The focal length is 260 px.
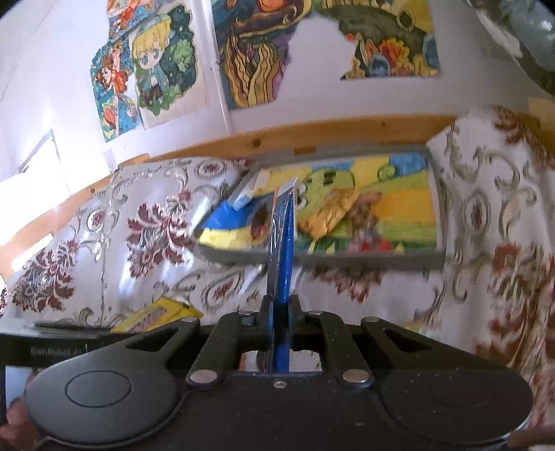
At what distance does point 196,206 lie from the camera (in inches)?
18.42

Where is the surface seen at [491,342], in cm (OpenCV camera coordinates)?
(18.6, 9.1, 16.0)

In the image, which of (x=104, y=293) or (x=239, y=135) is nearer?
(x=104, y=293)

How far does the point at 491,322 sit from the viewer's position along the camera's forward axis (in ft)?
0.559

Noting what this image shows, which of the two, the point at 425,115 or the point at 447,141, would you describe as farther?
the point at 425,115

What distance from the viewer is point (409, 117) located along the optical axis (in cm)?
43.4

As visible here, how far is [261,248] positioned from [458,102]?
0.545 meters

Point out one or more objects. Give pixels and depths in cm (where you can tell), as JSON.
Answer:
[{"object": "gold packet", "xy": [328, 211], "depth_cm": 36.6}, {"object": "dark blue packet", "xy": [283, 239]}]

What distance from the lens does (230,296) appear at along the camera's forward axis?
324 millimetres

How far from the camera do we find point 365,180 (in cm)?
42.0

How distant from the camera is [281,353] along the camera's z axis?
117mm

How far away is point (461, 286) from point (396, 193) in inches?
7.08

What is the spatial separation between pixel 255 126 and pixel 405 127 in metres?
0.360

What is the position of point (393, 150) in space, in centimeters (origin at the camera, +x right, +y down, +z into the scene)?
(20.1, -15.9, 41.6)

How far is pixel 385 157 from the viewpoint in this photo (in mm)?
429

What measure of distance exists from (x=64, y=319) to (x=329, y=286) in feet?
1.418

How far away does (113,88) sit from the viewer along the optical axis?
0.647 meters

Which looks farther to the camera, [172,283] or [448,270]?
[172,283]
